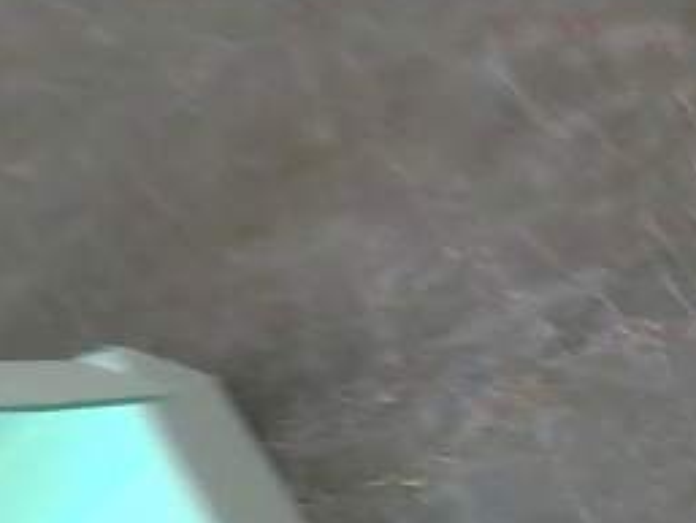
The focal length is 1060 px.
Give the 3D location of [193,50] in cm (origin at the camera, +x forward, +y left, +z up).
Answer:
(29.0, 4.0, 5.6)

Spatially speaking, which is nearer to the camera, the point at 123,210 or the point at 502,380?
the point at 502,380

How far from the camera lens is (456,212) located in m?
0.24

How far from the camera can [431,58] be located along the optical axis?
0.826 ft

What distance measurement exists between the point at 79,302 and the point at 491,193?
118mm

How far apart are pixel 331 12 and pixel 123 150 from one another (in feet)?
0.23

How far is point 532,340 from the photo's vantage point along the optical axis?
0.732 ft

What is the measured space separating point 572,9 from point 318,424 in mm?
110

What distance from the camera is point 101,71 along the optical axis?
304mm

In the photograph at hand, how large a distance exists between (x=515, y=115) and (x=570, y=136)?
0.01 m

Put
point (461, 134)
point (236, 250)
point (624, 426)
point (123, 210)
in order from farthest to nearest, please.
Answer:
point (123, 210)
point (236, 250)
point (461, 134)
point (624, 426)

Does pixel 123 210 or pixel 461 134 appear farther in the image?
pixel 123 210

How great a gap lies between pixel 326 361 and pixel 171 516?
0.05 meters

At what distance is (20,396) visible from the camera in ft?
0.71

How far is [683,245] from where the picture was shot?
21.1cm

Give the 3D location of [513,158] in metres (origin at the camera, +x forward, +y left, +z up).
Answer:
(0.235, -0.037, 0.023)

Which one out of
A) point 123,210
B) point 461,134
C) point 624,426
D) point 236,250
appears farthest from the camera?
point 123,210

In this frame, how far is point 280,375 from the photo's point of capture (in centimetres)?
25.3

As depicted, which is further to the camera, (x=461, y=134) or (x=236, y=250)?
(x=236, y=250)

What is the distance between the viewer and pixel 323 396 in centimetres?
24.6

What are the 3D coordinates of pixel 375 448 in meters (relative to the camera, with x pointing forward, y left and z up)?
(0.236, -0.006, -0.042)

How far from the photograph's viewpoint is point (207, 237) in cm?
27.3
